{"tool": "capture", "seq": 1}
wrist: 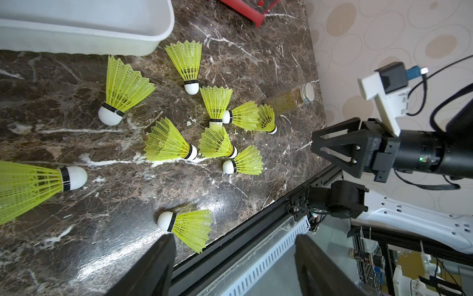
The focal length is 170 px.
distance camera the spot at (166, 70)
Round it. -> Around 0.30 meters
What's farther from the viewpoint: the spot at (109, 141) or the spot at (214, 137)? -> The spot at (214, 137)
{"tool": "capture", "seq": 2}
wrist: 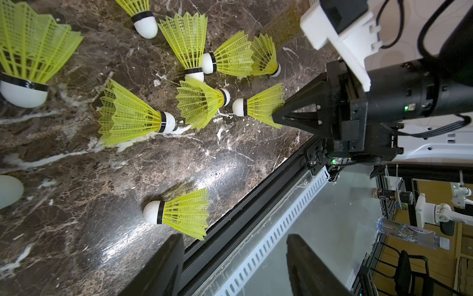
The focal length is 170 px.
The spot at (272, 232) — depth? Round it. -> Around 0.34 meters
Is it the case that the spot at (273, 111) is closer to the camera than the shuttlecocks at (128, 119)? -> Nope
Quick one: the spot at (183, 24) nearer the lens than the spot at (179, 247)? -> Nope
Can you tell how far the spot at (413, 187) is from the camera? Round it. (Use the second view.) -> Around 0.95 meters
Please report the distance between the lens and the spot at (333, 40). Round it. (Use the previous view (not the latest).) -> Around 0.68 meters
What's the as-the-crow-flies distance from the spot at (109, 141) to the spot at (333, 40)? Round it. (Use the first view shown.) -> Around 0.85 meters
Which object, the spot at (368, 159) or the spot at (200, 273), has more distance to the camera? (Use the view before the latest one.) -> The spot at (200, 273)
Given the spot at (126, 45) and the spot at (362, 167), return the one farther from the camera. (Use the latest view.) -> The spot at (362, 167)
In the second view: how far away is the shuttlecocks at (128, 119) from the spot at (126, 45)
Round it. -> Around 0.11 meters
